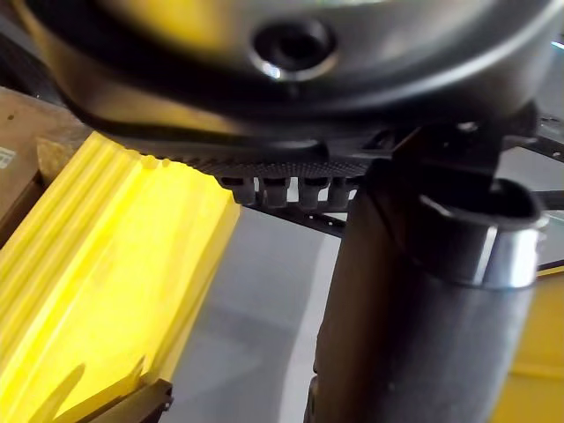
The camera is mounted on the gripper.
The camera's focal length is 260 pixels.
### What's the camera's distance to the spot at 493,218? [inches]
1.5

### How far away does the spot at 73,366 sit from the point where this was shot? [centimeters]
18.6

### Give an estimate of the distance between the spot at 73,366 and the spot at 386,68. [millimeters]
257

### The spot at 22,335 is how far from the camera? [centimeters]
14.7

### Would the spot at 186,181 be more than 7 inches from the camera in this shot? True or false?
true

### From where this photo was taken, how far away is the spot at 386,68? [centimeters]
4.2

